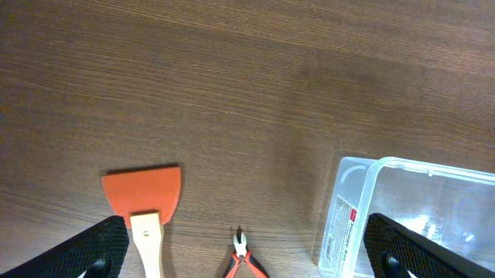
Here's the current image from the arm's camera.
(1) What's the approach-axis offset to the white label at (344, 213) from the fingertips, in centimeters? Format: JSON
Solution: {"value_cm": 14.5}
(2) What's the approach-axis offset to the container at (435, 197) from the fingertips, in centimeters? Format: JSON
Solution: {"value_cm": 20.3}
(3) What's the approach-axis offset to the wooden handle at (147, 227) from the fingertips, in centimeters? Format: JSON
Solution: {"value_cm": 15.8}
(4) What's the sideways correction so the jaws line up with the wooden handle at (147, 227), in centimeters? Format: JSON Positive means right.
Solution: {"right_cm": -12.4}
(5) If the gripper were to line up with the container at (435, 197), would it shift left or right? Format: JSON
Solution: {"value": "right"}
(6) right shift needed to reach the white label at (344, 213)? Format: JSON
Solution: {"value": true}
